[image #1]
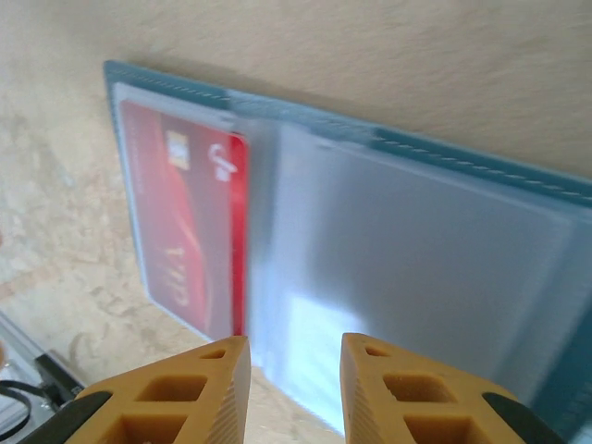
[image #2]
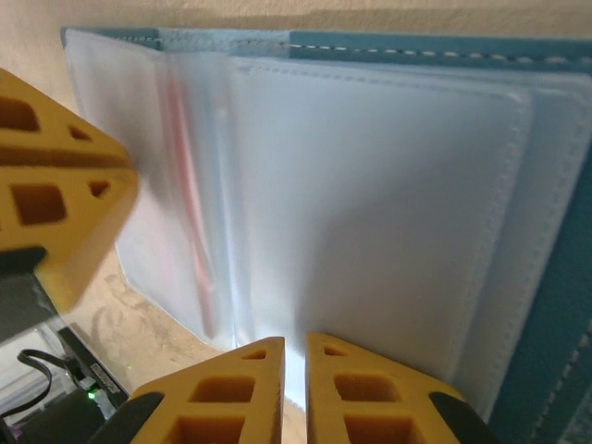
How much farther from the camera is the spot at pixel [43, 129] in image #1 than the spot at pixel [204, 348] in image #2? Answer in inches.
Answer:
1.1 inches
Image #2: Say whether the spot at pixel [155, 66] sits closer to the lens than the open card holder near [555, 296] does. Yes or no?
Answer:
no
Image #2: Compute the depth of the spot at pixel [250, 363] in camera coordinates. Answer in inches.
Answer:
2.9 inches
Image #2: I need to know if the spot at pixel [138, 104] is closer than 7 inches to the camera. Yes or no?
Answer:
yes
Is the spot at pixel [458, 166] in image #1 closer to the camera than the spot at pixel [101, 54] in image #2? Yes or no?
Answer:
yes
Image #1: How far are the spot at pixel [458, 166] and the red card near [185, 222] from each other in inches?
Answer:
3.4 inches
